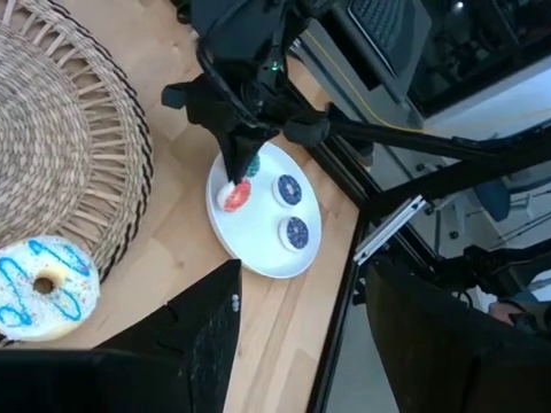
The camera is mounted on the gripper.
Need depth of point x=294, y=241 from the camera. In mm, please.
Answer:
Point x=294, y=241 lies at roughly 510 mm from the camera.
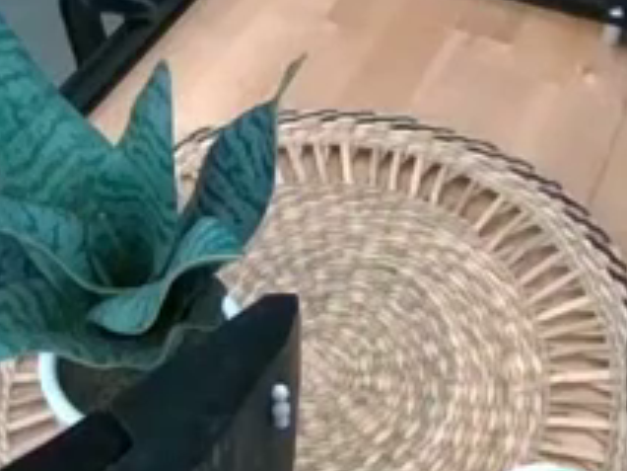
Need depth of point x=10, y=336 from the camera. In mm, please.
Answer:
Point x=10, y=336 lies at roughly 337 mm from the camera.
